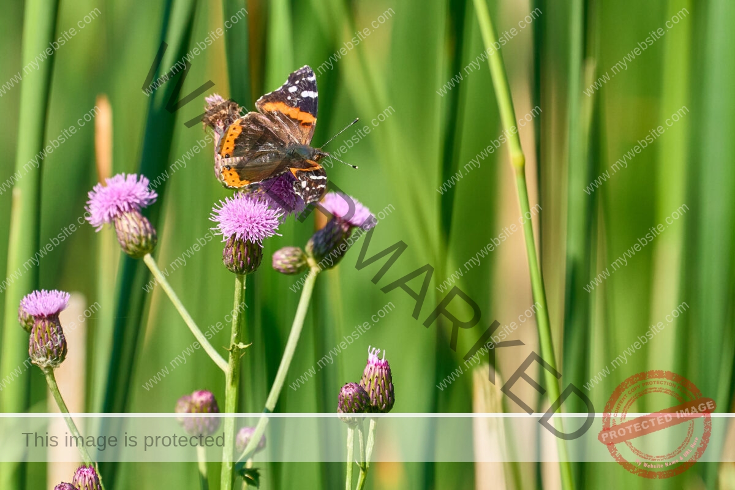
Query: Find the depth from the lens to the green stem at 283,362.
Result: The camera is 14.6 cm from the green stem at 283,362.
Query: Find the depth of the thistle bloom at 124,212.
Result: The camera is 17.0 cm from the thistle bloom at 124,212.
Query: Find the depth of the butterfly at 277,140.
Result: The camera is 18.6 cm from the butterfly at 277,140.
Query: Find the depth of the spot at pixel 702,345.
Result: The camera is 20.4 cm from the spot at pixel 702,345.
